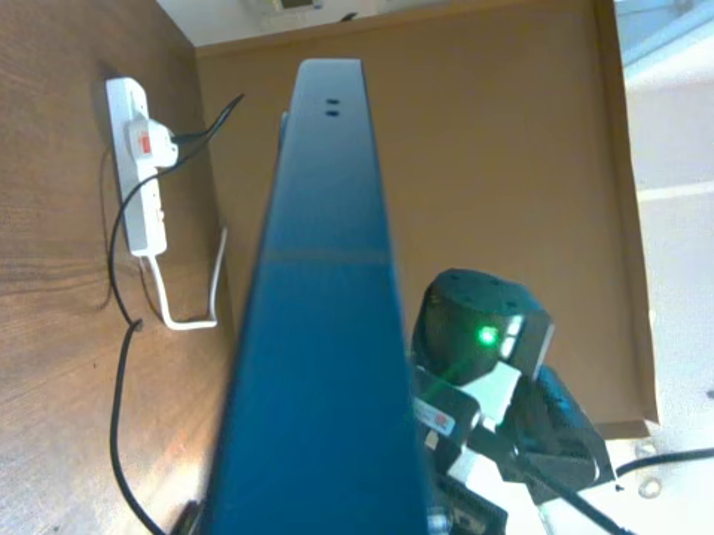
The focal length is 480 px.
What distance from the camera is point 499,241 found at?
927mm

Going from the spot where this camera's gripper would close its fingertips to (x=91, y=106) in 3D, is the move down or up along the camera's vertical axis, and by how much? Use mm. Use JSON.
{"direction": "up", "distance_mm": 207}

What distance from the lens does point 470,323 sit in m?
0.275

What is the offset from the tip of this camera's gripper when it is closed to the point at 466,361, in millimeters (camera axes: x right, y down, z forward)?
(68, 21, 187)

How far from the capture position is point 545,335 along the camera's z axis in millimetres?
288

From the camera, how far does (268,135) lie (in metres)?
0.939

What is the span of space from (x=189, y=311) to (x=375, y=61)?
57.5 centimetres

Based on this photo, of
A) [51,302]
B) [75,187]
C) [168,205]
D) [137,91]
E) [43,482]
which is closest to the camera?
[43,482]

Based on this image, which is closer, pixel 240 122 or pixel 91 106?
pixel 91 106

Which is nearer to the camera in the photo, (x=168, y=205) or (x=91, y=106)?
(x=91, y=106)

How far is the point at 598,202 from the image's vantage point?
0.917m

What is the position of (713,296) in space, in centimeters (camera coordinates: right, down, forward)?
(168.4, 13.8, 235.3)

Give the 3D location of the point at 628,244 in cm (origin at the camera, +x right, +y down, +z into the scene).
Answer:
(49.9, -4.2, 91.1)

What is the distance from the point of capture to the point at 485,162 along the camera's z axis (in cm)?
91.9

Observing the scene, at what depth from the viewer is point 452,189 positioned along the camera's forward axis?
3.030ft

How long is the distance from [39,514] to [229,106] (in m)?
0.754

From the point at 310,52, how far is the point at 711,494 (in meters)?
2.687

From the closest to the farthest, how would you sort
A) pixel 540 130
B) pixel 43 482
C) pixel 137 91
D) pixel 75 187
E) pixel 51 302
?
pixel 43 482 < pixel 51 302 < pixel 75 187 < pixel 137 91 < pixel 540 130

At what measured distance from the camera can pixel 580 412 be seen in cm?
32.9

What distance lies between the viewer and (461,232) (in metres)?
0.928

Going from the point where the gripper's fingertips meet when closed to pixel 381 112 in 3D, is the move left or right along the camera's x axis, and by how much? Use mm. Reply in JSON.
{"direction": "right", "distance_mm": 51}

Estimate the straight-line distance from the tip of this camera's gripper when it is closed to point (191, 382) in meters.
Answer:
0.645

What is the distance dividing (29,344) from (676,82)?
2.590 meters

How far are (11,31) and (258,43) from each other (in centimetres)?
60.1

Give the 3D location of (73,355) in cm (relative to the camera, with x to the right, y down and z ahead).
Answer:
(-25.0, 7.8, 41.1)

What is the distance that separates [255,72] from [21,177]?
643mm

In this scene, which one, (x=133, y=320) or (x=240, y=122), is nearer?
(x=133, y=320)
